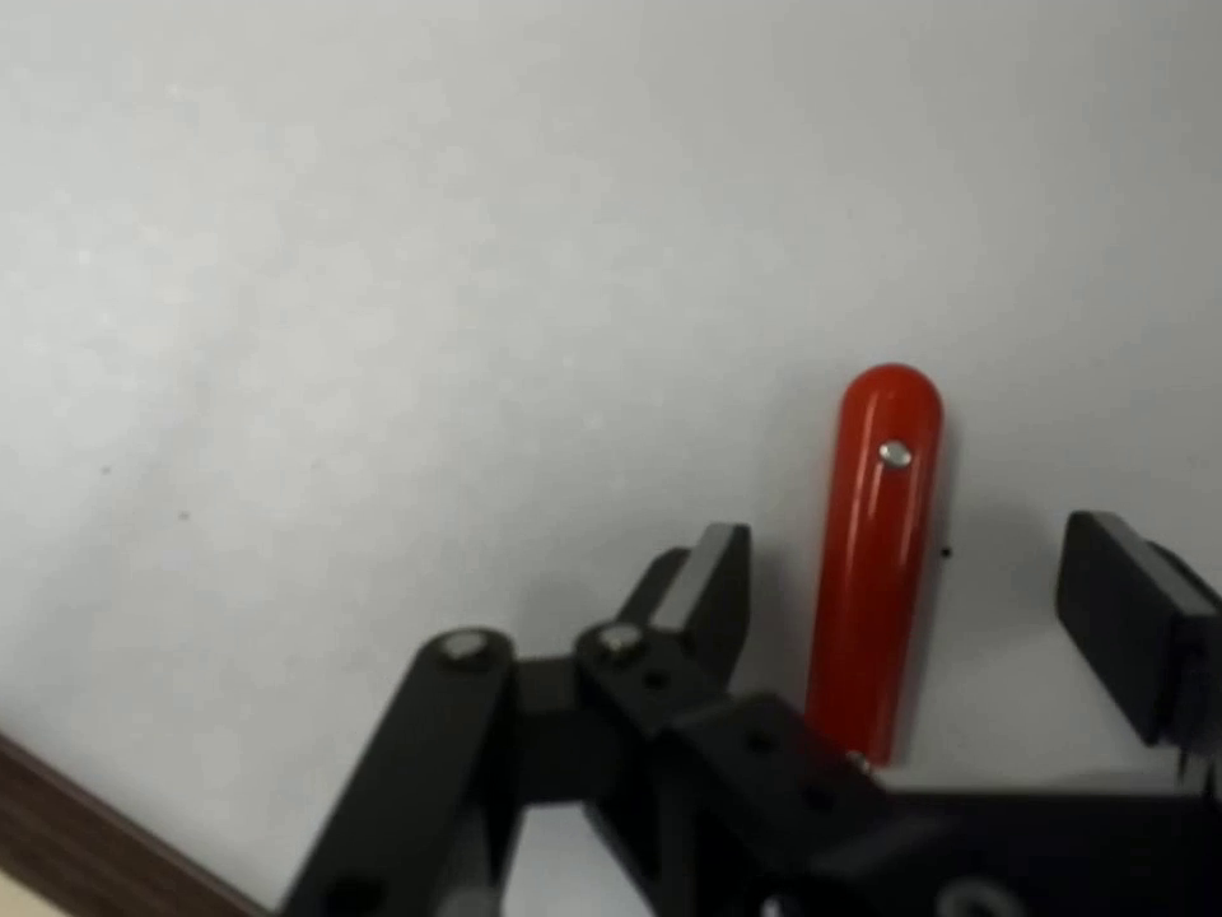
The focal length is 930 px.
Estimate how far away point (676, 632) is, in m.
0.121
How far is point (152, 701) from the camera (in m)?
0.158
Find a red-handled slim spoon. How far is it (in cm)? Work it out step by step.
Position in the image: (877, 549)
Edge pixels: (824, 557), (921, 569)
Apparent size = √((921 − 824)² + (569 − 557)²) = 98 px
Actual size ≈ 1.6 cm
Depth = focal length × actual size ÷ apparent size = 930 × 1.6 ÷ 98 = 15.2 cm
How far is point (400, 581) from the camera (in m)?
0.163
